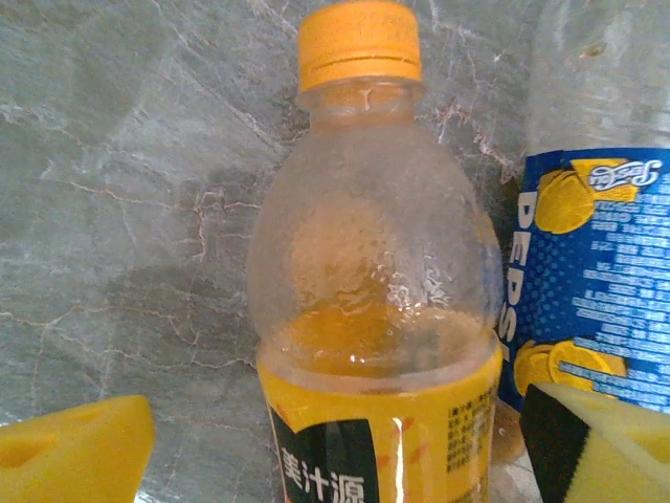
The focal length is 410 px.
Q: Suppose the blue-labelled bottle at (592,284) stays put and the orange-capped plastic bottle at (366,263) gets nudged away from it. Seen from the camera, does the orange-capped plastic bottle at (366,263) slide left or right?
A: Left
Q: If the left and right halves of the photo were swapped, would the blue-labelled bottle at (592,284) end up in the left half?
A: Yes
